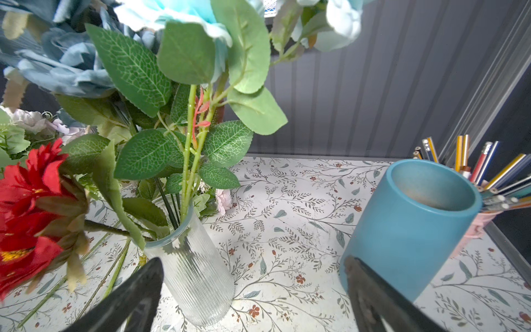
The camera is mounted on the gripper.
When swapping the aqua bloom at <141, 14> and the blue cup at <423, 208>, which object travels toward the left of the frame: the blue cup at <423, 208> or the aqua bloom at <141, 14>?
Answer: The blue cup.
An instruction says 'move ___ from the aqua bloom at <141, 14> to reach the blue cup at <423, 208>' in the camera's view. Which word would make it wrong, left or right?
Answer: Left.
